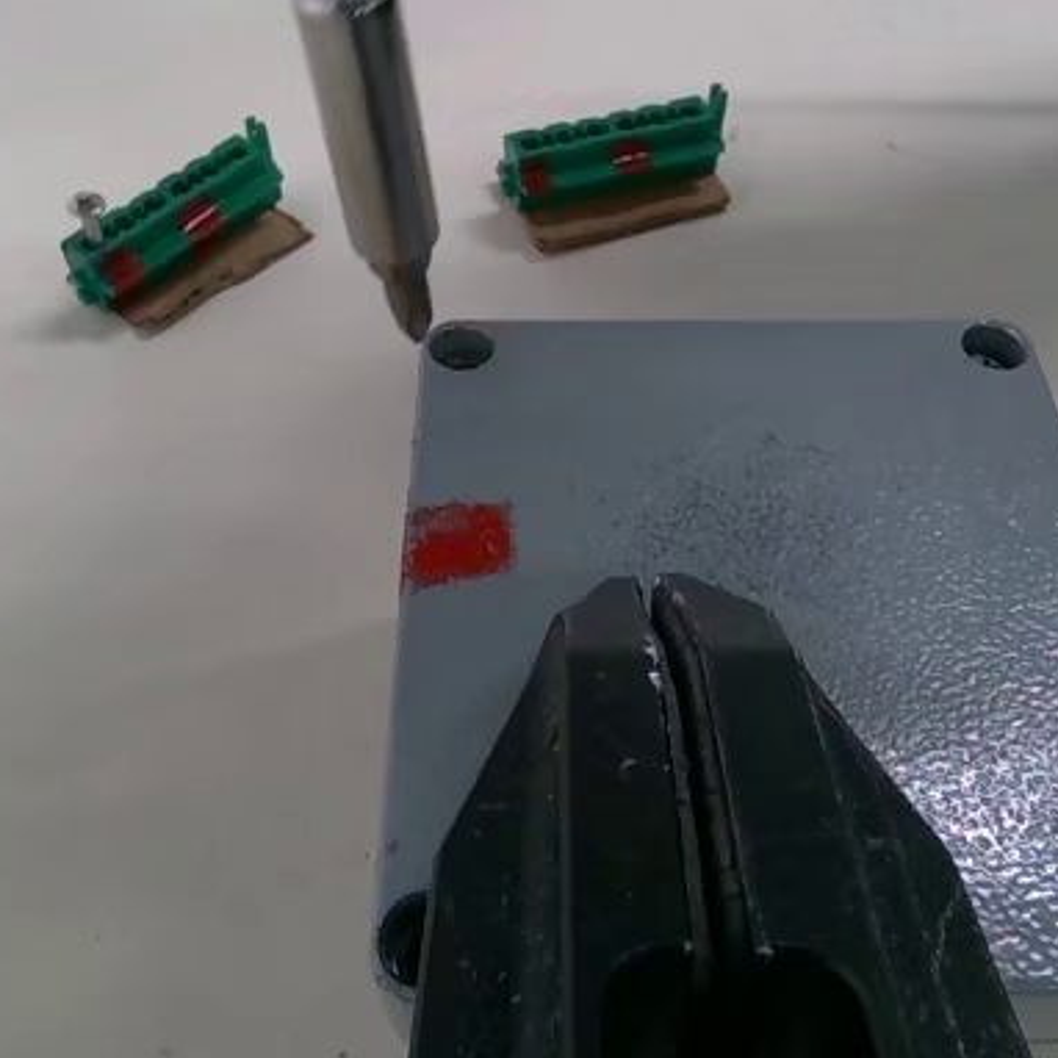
<question>Tell me the width of the small green connector at pixel x=657, y=142 in the real world. In inches, please. Tell me briefly.</question>
<answer>Somewhere near 0.6 inches.</answer>
<question>Give me the longest visible dimension of the small green connector at pixel x=657, y=142. In inches, please. Tell me briefly.</question>
<answer>Probably 1.9 inches.</answer>
